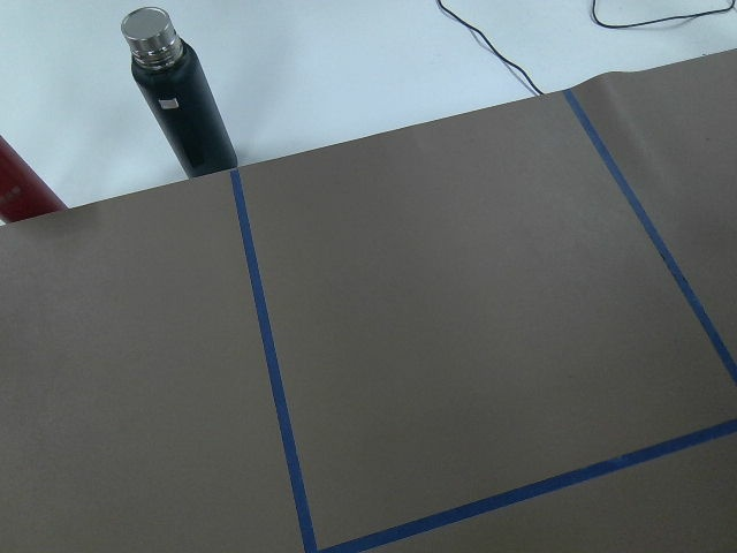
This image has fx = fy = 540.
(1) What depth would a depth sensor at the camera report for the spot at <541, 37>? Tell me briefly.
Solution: Looks like 82.4 cm.
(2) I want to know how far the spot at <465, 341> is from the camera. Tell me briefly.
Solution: 50.3 cm or so.
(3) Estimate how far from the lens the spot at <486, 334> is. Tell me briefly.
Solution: Around 50.5 cm.
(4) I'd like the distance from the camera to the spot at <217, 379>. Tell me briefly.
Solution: I'd estimate 49.5 cm.
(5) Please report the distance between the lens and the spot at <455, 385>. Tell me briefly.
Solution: Around 48.5 cm.
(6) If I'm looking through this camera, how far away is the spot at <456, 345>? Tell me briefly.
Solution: Around 50.2 cm.
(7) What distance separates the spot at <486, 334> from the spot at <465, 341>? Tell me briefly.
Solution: approx 2.1 cm
